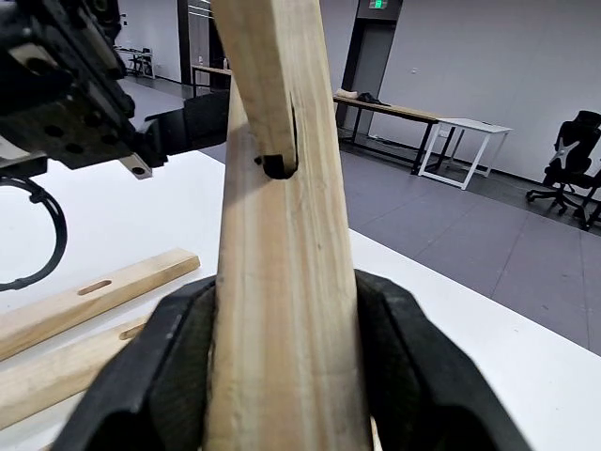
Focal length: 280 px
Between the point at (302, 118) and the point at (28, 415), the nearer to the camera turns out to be the point at (302, 118).
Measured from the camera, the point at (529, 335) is thirty-four centimetres away.
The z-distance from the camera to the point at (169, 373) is six centimetres.
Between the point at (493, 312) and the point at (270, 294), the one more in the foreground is the point at (270, 294).
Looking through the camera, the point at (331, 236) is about nine centimetres away.
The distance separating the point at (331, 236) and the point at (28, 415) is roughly twenty-six centimetres.
